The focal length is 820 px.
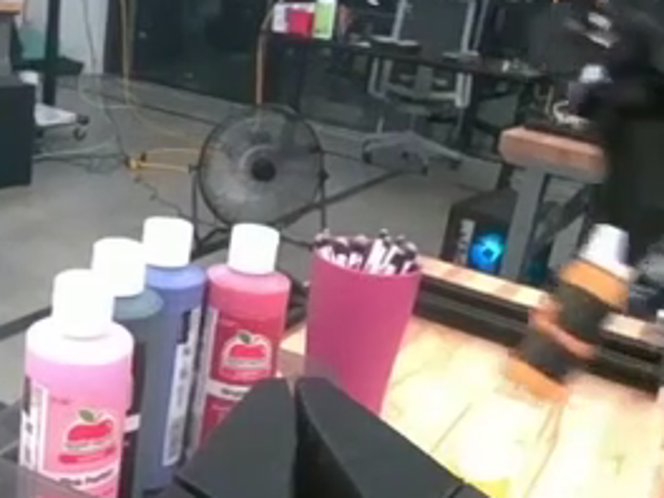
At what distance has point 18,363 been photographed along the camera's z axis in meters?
2.238

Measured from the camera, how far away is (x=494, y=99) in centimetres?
477.7

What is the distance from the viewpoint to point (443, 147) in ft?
16.305

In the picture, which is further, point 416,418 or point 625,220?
point 416,418

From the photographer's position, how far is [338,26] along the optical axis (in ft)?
13.862

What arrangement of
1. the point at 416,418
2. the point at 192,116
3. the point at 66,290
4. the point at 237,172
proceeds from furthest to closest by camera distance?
the point at 192,116, the point at 237,172, the point at 416,418, the point at 66,290

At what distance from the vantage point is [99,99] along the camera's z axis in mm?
5307

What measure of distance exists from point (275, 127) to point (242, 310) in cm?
309.6

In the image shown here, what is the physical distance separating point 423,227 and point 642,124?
3.545 m

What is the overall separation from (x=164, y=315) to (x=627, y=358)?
0.513 metres

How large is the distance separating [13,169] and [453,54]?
7.444 ft

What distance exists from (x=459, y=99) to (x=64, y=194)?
2322 millimetres

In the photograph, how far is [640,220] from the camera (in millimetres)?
445

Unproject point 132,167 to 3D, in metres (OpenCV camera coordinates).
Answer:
(-1.070, -0.434, 4.247)

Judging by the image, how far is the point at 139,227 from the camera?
11.372 feet

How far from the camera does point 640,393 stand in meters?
0.746

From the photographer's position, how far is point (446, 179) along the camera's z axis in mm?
4949

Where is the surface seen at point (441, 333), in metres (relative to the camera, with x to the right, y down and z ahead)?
(0.102, 0.081, 0.802)

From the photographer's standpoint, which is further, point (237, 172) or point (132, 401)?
point (237, 172)

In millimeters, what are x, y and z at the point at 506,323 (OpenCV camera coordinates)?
(168, 73, 827)

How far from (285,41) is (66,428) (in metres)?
4.115

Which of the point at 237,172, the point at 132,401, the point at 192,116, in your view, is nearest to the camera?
the point at 132,401
